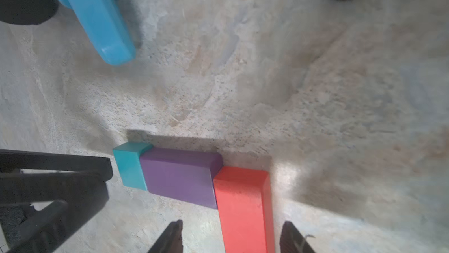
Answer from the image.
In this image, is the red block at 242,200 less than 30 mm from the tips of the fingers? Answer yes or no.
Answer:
yes
